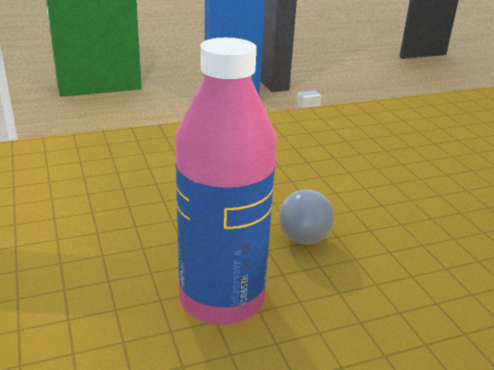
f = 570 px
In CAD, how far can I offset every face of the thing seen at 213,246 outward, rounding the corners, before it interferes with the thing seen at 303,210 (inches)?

1.6

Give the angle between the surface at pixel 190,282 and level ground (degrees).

90

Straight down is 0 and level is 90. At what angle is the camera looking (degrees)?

59

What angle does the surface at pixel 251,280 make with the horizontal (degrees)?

90

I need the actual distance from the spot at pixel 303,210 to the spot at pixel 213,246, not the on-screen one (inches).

4.2

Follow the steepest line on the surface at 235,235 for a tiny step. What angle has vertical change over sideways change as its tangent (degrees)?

90

